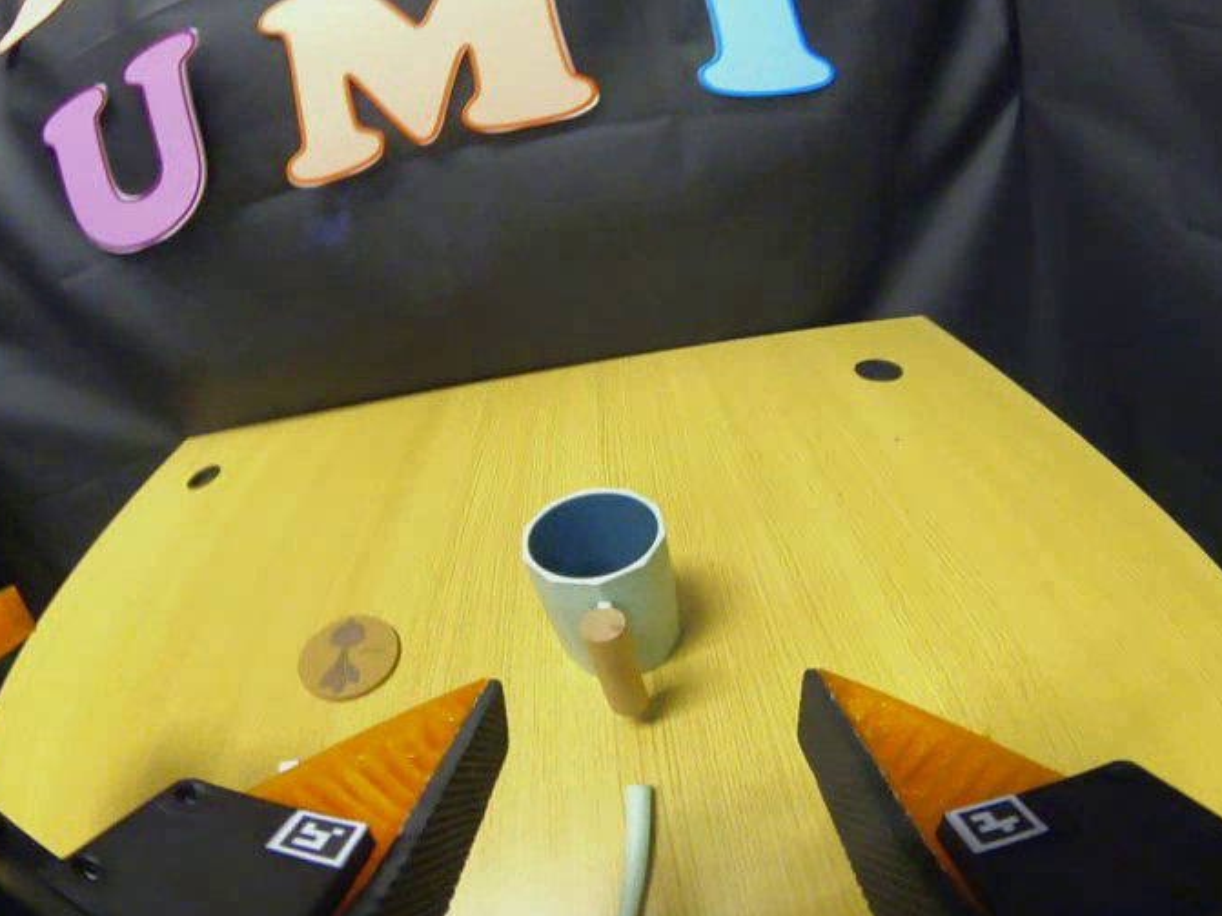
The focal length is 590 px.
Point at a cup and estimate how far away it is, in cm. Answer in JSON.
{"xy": [594, 545], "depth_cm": 34.6}
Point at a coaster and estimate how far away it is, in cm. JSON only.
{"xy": [350, 654], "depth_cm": 34.9}
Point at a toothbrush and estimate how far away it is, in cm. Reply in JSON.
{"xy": [634, 791], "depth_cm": 24.5}
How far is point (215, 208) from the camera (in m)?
0.519
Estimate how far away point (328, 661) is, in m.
0.343
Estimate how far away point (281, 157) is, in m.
0.510
